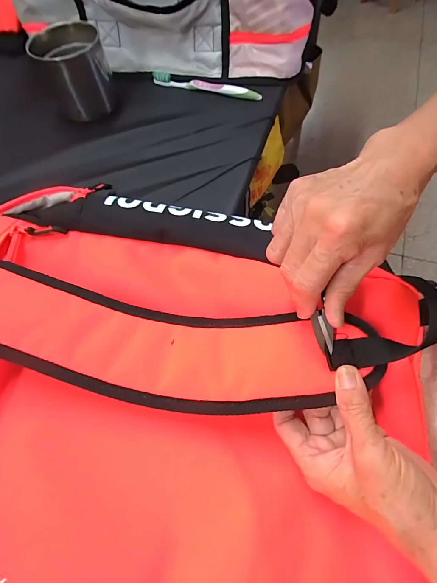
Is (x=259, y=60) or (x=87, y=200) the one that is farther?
(x=259, y=60)

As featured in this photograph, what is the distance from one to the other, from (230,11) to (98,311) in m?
0.494

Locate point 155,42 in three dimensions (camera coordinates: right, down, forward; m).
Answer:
(-0.109, -0.429, 0.538)

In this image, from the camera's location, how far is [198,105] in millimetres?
498

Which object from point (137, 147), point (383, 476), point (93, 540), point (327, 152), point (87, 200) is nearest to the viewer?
point (383, 476)

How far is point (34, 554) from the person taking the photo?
0.216 m

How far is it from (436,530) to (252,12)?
0.614 m

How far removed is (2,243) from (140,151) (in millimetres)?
225

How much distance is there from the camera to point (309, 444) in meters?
0.243

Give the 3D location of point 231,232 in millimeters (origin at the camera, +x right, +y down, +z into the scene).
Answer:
(14, -65, 344)

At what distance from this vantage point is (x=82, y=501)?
0.773 ft

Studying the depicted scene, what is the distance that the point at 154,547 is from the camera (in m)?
0.223

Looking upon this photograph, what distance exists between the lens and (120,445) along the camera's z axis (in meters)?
0.253

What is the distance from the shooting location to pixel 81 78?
453mm

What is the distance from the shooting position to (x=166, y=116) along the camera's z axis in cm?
48.5

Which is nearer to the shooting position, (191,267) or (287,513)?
(287,513)

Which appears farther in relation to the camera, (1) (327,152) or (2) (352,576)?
(1) (327,152)

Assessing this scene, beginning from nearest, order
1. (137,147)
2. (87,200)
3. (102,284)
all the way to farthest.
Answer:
(102,284), (87,200), (137,147)

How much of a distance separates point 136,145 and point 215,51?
212 millimetres

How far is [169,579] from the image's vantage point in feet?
0.699

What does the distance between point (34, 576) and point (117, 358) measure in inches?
5.91

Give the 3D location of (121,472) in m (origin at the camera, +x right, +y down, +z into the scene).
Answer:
(-0.076, 0.142, 0.246)

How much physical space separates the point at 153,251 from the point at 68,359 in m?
0.144
